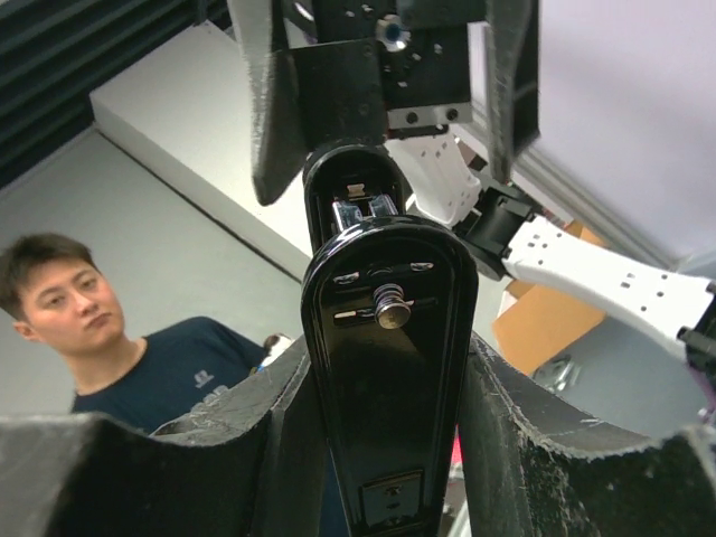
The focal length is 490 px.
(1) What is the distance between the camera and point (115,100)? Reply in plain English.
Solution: The photo places point (115,100) at a depth of 274.8 centimetres.
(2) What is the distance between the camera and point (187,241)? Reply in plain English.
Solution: The photo places point (187,241) at a depth of 282.7 centimetres.
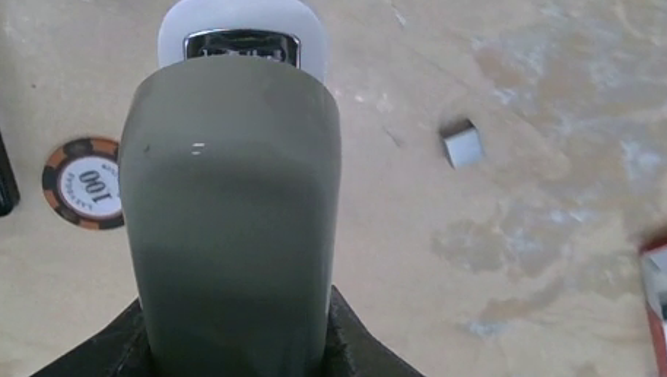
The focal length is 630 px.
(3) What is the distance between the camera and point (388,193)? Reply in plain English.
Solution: The photo places point (388,193) at a depth of 25.3 centimetres.
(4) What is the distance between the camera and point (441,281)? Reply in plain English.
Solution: The photo places point (441,281) at a depth of 28.3 centimetres.
